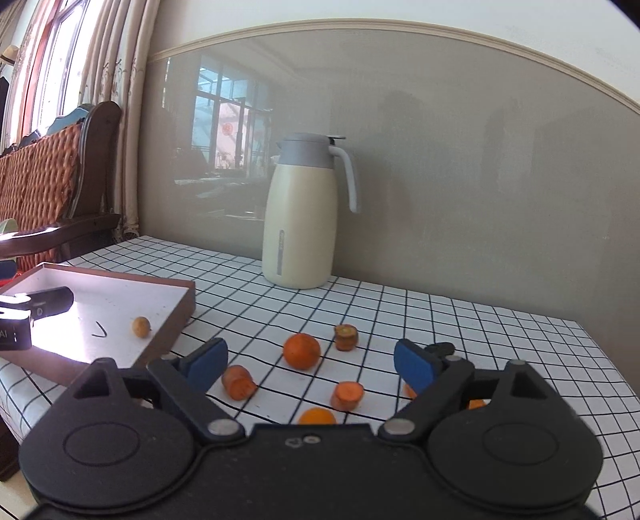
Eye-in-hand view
If you trim the photo inward from its right edge, which gets cut off first, the small orange at (301, 351) or the small round yellow-brown fruit at (141, 325)?
=> The small orange.
Which side of the small round yellow-brown fruit at (141, 325), left or right in the image, would need padding to protect it from a sideways knock against the small orange at (301, 351)?
=> Right.
